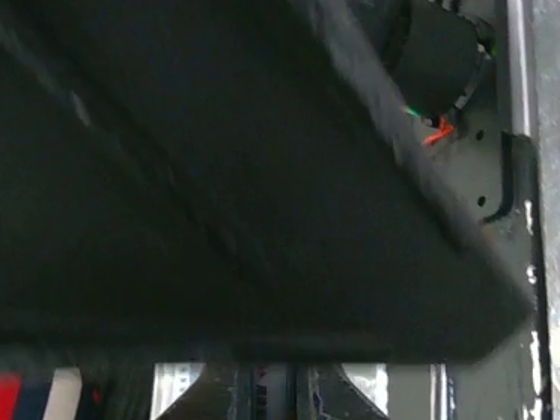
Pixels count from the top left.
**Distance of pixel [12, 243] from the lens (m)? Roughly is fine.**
0.07 m

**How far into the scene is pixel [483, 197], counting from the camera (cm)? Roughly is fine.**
36 cm

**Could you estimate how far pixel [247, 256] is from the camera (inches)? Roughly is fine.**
3 in

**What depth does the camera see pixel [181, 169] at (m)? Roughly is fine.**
0.07 m

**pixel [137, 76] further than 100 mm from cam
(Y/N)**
N

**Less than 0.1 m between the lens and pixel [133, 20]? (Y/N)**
Y

